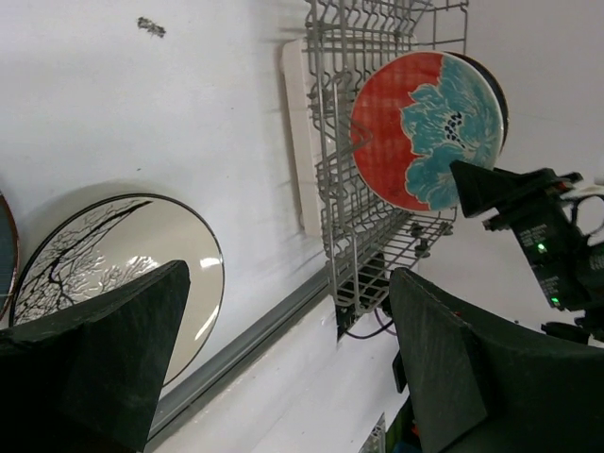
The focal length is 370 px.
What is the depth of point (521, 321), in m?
0.893
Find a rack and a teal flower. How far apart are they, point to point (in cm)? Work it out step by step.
Rack: pixel (330, 142), depth ≈ 54.0 cm
Teal flower: pixel (425, 127), depth ≈ 51.3 cm
Gap across the image ≈ 13.0 cm
Depth gap = 54.0 − 51.3 = 2.7 cm
Distance = √(gap across the image² + depth gap²) = √(13.0² + 2.7²) = 13.3 cm
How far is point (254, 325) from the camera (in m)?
0.544
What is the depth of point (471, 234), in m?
0.889
